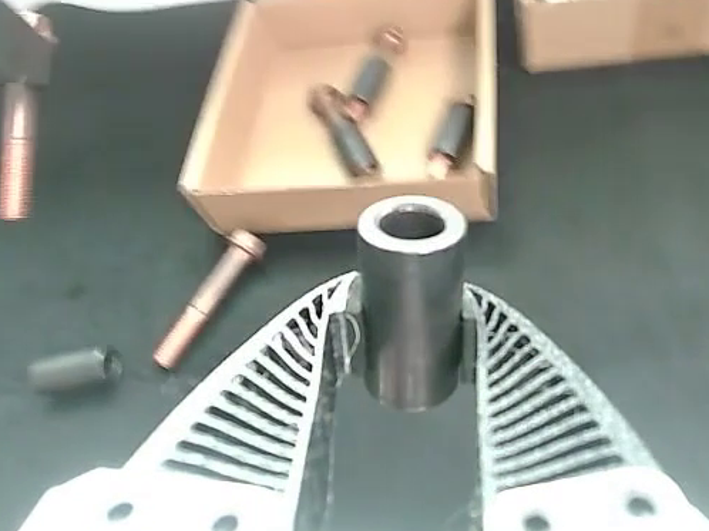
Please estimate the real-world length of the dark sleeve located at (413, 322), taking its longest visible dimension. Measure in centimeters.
4.3 centimeters
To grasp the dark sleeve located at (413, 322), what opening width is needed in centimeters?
1.9 centimeters
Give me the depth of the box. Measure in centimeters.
32.3 centimeters
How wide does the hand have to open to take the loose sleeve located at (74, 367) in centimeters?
1.8 centimeters
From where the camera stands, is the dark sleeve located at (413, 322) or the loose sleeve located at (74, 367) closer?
the dark sleeve
